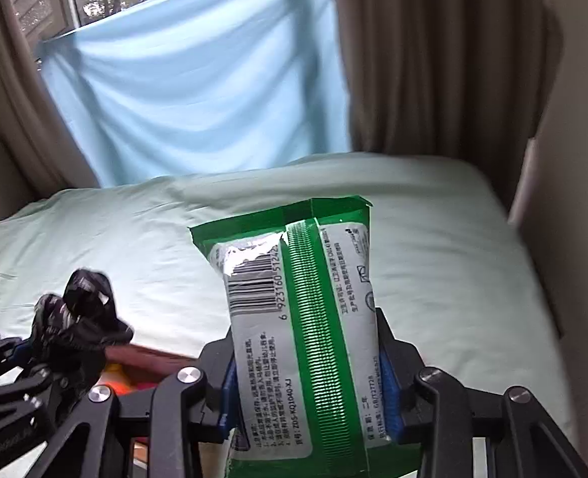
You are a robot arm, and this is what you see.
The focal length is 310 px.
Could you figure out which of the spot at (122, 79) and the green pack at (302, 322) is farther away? I'd go with the spot at (122, 79).
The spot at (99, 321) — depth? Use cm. I'd say 15.5 centimeters.
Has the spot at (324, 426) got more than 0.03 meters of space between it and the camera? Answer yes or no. Yes
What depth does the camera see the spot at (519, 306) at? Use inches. Looks like 16.7 inches.
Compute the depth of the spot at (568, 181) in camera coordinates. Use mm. Roughly 492 millimeters.
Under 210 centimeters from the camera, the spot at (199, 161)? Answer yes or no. Yes
